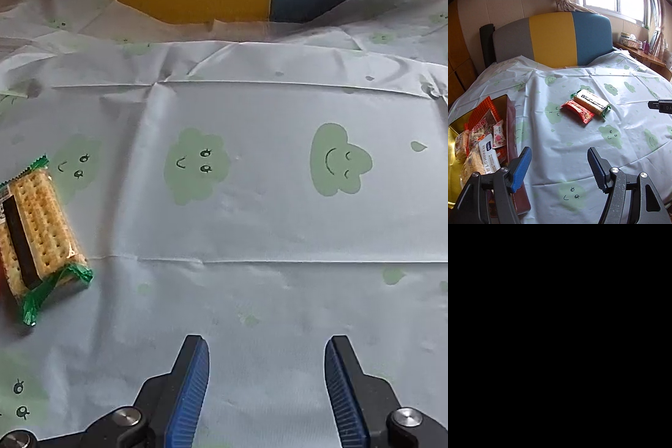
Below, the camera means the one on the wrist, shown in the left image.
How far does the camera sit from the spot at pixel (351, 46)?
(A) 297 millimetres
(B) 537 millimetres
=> B
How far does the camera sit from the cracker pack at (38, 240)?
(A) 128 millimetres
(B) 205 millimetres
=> B
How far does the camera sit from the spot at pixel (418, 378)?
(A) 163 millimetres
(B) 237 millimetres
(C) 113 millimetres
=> A
